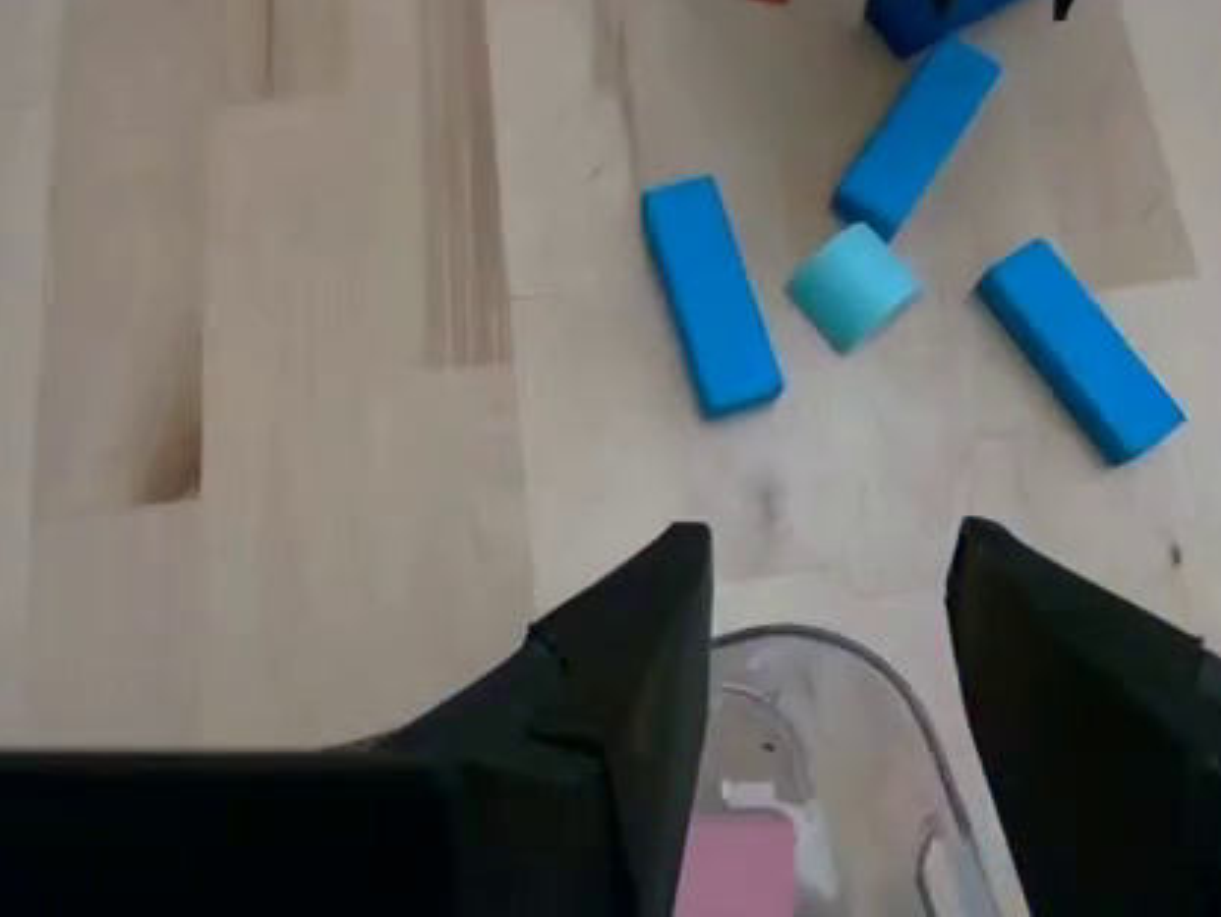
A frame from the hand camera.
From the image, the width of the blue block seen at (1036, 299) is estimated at 28 mm.
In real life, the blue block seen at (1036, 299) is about 75 mm long.
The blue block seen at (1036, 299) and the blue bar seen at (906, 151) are 66 mm apart.
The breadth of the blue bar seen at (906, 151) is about 24 mm.
